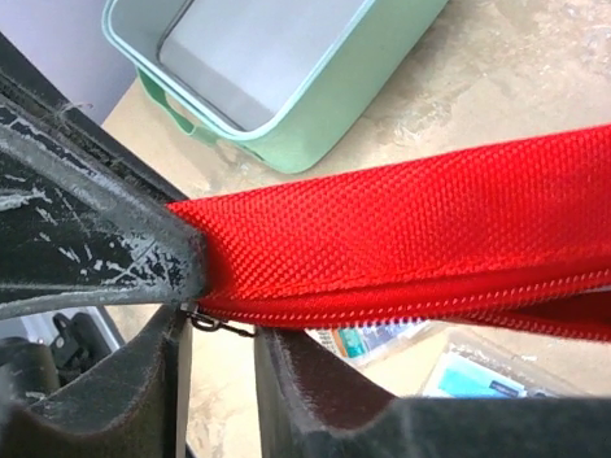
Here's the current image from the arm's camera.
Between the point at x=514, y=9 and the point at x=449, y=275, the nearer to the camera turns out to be the point at x=449, y=275.
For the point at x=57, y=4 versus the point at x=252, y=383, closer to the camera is the point at x=252, y=383.
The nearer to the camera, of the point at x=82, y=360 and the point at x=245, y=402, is the point at x=245, y=402.
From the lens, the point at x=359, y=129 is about 46.1 centimeters away.
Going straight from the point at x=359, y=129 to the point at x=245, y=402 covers 23.7 centimeters.
